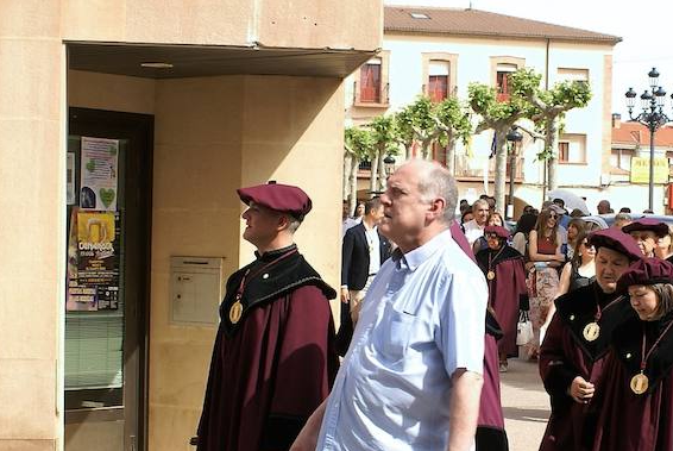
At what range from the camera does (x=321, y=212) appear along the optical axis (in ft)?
32.9

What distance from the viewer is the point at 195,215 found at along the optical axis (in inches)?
414

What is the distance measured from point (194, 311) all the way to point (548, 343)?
3.57m

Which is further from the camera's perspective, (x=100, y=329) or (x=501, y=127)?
(x=501, y=127)

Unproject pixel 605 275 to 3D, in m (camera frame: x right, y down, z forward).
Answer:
(1.21, 0.22, 7.31)

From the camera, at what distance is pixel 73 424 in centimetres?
1041

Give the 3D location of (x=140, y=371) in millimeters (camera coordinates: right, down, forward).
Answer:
(-1275, 956, 10707)

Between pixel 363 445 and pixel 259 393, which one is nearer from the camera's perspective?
pixel 363 445

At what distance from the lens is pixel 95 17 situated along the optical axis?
29.3 ft

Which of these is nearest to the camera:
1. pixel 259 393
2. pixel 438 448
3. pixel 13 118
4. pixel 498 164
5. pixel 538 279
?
pixel 438 448

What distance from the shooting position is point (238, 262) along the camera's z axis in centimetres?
1038

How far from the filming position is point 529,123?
77.7 meters

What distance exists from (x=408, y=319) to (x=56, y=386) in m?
4.19

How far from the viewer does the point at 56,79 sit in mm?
8932

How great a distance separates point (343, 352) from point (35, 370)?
2423 millimetres

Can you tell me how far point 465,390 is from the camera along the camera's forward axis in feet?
16.2

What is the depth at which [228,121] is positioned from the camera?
10.3 metres

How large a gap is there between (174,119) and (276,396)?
177 inches

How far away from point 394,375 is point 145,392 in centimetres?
580

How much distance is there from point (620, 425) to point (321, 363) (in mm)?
1408

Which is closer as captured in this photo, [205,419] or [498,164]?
[205,419]

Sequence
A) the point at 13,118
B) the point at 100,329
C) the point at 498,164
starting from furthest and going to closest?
the point at 498,164 > the point at 100,329 > the point at 13,118

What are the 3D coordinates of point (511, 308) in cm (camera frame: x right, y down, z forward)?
(153, 73, 1424)
